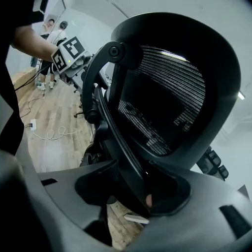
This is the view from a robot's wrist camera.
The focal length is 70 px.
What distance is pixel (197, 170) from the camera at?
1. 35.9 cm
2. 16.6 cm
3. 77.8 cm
3. 77.8 cm
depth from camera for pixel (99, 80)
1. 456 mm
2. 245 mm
2. 245 mm
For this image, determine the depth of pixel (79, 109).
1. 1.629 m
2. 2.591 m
1. 1.629 m
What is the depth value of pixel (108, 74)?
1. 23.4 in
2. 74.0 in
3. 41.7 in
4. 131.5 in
2. 74.0 in
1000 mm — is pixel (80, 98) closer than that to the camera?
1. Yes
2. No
2. No
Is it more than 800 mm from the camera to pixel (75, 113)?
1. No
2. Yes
2. Yes
